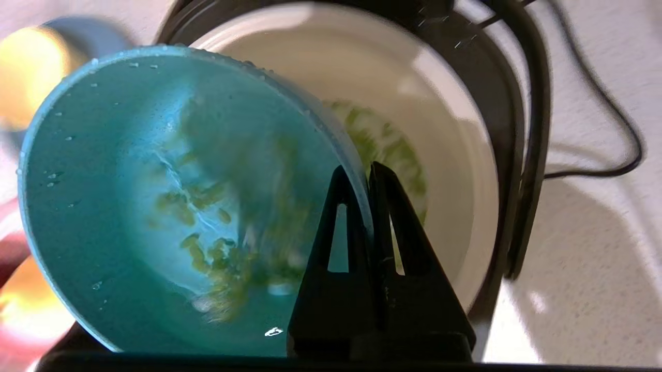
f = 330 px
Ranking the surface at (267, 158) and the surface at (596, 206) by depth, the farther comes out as the surface at (596, 206).
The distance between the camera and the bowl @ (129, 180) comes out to 5.3 inches.
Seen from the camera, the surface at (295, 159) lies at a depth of 5.6 inches.
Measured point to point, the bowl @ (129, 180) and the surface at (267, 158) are 2.2 inches apart.
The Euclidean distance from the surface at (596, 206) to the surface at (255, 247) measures 14.6 inches.
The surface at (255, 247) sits 6.0 inches from the camera.
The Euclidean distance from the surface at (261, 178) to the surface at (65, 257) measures 3.0 inches.
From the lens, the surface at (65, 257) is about 4.7 inches away.
